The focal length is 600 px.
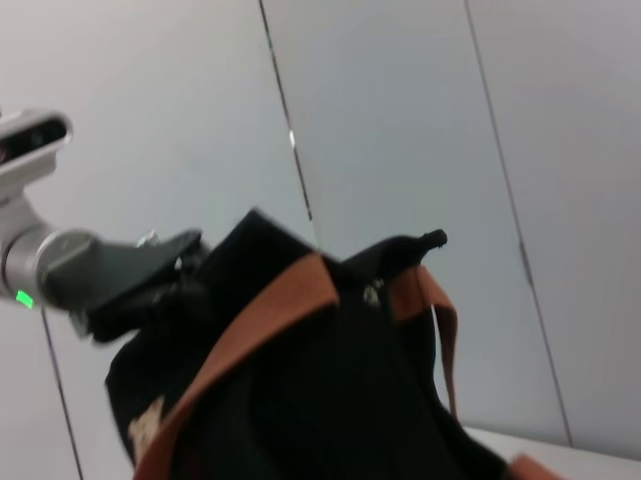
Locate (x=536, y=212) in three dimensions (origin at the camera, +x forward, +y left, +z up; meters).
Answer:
(0.613, -0.210, 0.030)

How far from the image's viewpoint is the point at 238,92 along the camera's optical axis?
94.9cm

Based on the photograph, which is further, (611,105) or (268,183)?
(268,183)

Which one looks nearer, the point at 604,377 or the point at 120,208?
the point at 604,377

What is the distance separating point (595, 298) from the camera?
22.63 inches

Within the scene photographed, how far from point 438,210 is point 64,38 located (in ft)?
1.853

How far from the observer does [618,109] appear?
1.737ft

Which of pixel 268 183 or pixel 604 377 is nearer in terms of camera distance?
pixel 604 377

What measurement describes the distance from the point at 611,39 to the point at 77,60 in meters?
0.678

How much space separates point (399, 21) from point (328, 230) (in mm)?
327

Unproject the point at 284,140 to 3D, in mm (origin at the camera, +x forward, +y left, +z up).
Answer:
(971, 68, 163)

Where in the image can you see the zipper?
(373, 293)

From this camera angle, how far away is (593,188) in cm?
55.9

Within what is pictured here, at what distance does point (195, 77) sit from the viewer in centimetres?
92.2

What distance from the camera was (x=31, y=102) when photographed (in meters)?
0.818

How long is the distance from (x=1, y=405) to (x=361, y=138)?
1.872ft

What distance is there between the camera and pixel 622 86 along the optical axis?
524 millimetres

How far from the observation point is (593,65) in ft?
1.781
